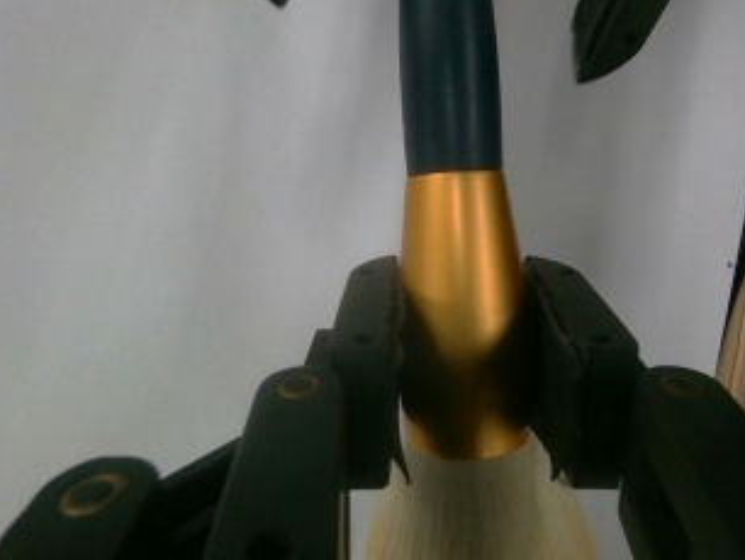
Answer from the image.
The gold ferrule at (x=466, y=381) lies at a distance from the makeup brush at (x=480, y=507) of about 1.9 centimetres.
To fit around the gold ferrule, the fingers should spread 1.7 centimetres.
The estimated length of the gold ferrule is 4.2 centimetres.
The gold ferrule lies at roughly 7.8 centimetres from the camera.
